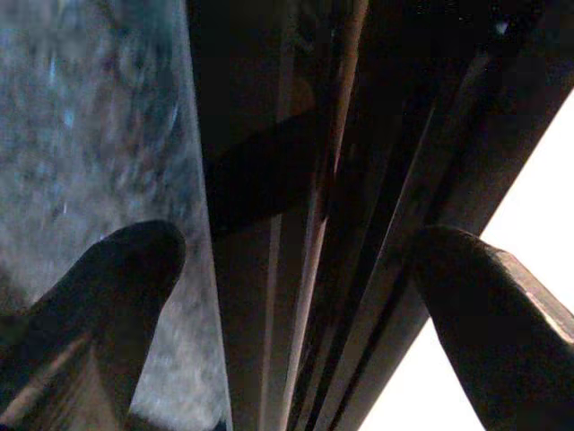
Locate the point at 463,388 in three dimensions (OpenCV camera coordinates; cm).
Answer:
(3.7, 3.7, 7.6)

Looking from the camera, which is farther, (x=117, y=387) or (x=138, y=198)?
(x=138, y=198)

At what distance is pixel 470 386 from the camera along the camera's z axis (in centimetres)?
7.5

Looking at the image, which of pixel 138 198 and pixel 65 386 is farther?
pixel 138 198

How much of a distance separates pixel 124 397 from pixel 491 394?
2.75 inches

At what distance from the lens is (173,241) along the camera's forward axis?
0.094 m

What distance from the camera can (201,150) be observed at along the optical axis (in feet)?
0.275

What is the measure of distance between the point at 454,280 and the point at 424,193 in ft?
0.102

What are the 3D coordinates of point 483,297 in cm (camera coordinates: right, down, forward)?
(3.9, 1.7, 7.2)

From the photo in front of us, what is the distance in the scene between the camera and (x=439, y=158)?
0.096 m

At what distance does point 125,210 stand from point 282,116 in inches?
2.13

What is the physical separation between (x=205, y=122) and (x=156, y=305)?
0.044 meters

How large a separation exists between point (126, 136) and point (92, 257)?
0.031 metres

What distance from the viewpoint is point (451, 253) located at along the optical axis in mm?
82

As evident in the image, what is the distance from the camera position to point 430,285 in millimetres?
90

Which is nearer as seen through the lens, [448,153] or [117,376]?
[117,376]

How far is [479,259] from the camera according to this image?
0.243ft

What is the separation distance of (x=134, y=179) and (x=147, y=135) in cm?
1.5

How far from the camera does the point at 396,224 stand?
0.113 m

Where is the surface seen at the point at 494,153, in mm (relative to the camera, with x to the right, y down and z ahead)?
(53, -15, 93)

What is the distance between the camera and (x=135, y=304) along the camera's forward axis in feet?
0.237
